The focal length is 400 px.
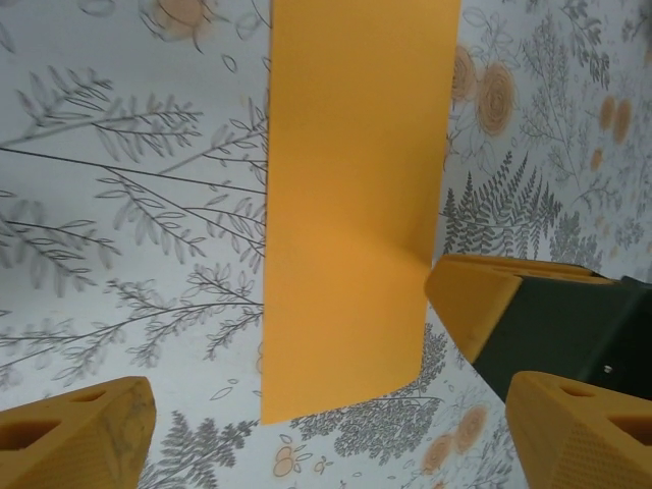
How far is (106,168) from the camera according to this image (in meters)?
0.119

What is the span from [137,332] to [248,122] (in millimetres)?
82

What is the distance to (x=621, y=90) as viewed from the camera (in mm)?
346

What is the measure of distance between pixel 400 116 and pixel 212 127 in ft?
0.307

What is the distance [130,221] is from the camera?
0.127 m

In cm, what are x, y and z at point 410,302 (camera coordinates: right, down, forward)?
(4.9, 3.2, 22.5)

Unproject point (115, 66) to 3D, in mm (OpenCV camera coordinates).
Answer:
(-60, -51, 115)

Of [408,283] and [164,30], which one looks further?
[408,283]

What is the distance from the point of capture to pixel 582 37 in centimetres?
28.1

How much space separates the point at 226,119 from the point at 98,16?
0.148 feet

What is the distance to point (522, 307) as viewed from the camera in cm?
13.5

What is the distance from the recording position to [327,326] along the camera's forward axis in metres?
0.189

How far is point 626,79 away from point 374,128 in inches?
12.05

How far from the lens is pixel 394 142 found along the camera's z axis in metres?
0.190

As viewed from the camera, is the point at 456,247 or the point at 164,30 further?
the point at 456,247

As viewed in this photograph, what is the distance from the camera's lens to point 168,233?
0.442ft

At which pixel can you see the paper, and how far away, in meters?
[351,204], 0.182 meters

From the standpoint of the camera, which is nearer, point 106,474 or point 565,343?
point 106,474
